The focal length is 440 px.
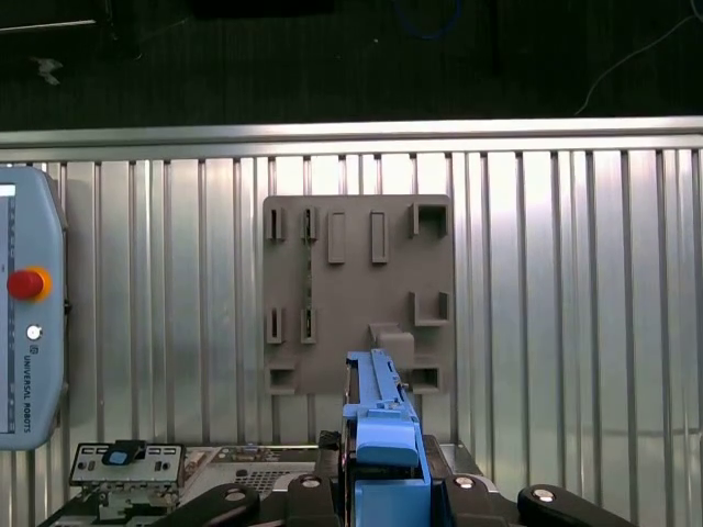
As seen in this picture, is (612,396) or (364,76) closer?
(612,396)

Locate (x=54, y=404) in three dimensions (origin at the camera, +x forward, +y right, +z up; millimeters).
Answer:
(445, -308, -141)

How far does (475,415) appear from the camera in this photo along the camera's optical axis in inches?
19.08

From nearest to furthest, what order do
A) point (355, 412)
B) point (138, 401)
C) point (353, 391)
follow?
point (355, 412) < point (353, 391) < point (138, 401)

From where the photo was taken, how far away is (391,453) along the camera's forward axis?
0.12 metres

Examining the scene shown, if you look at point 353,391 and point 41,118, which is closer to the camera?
point 353,391

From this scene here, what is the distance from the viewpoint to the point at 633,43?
1.30 m

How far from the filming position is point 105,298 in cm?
48.5

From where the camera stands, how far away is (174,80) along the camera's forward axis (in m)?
1.31

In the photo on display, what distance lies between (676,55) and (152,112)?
1.59 meters

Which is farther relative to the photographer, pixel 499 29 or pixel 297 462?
pixel 499 29

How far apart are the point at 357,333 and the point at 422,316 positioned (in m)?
0.07

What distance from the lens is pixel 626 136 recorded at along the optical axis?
0.48 metres

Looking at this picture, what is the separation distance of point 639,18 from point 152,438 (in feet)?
5.46

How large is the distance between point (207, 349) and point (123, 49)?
1199 mm

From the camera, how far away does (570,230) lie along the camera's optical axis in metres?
0.49

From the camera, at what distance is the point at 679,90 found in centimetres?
130.0

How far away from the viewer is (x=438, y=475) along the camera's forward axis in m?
0.12

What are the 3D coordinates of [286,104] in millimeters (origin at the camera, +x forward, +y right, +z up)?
(1301, -197, 493)

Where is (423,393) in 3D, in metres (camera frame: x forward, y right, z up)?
(0.482, 0.080, -0.139)

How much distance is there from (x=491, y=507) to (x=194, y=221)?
453 millimetres

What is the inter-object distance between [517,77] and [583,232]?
3.278ft

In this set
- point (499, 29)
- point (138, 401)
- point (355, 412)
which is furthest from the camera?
point (499, 29)
